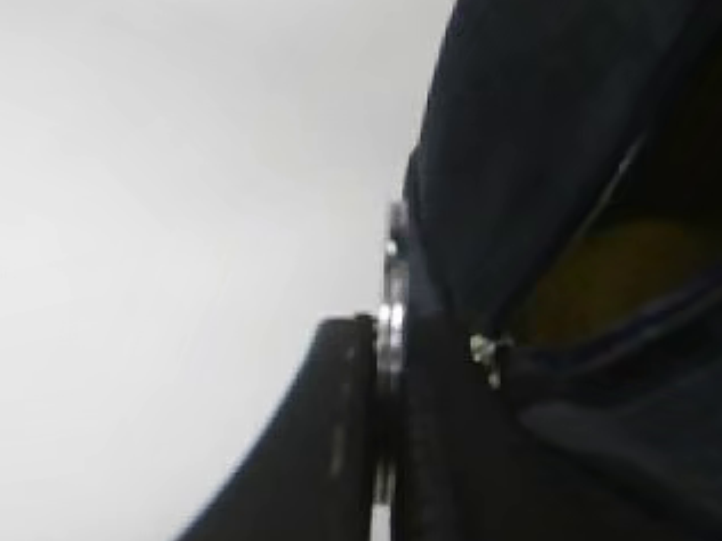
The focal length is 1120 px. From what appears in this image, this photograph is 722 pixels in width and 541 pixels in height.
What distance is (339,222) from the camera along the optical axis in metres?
0.309

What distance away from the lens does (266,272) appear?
301 mm

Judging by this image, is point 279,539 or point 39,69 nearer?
point 279,539

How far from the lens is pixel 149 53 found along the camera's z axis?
0.365m

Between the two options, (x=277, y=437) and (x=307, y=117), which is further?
(x=307, y=117)

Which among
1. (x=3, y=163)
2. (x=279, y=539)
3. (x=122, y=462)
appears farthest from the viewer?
(x=3, y=163)

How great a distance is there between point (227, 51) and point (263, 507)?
29.5cm

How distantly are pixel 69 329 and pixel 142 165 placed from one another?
0.197ft

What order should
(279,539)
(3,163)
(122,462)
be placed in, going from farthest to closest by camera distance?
(3,163), (122,462), (279,539)

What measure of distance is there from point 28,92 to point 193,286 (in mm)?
104

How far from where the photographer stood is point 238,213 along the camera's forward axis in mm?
316

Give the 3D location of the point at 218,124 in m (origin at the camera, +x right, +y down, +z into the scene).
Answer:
(-0.044, -0.045, 0.340)

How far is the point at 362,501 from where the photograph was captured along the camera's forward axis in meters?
0.087

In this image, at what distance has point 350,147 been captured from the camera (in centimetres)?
32.8

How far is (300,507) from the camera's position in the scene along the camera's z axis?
0.273ft

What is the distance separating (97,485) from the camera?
0.867ft

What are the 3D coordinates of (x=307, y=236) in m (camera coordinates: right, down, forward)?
(-0.015, -0.009, 0.308)

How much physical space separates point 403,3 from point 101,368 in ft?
0.537

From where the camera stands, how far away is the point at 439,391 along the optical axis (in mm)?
99

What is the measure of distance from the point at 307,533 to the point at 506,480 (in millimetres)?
16

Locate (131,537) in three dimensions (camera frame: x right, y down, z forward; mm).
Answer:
(-50, 58, 255)

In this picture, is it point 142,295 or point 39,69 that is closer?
point 142,295
